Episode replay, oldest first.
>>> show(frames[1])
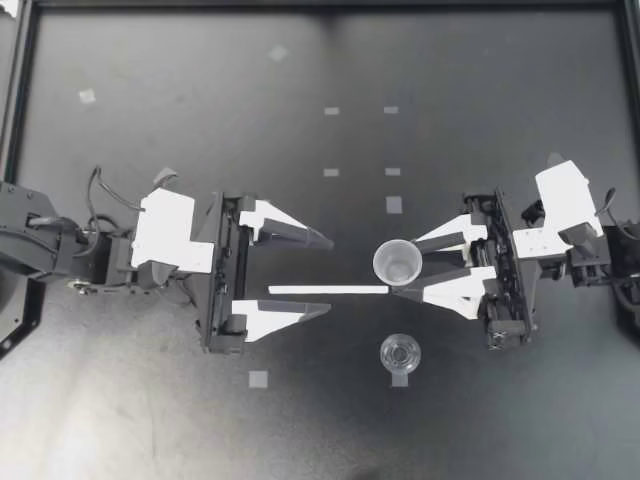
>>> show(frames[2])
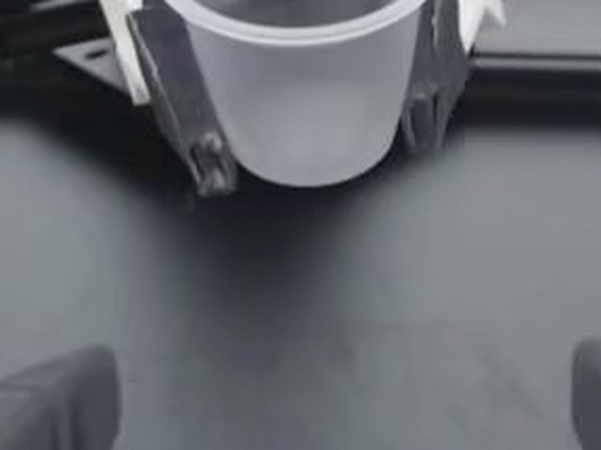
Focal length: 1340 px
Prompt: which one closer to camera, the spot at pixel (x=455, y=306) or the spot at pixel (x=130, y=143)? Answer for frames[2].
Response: the spot at pixel (x=455, y=306)

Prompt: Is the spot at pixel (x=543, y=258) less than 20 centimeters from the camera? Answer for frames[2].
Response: no

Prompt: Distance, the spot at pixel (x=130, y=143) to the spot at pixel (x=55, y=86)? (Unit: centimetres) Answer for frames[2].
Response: 5.3 centimeters

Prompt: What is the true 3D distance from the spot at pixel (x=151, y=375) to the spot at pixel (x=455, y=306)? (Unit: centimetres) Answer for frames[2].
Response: 11.1 centimeters

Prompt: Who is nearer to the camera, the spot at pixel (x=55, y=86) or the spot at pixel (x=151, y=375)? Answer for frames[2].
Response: the spot at pixel (x=151, y=375)

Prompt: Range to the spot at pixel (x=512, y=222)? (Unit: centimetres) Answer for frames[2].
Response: 51.9 centimeters

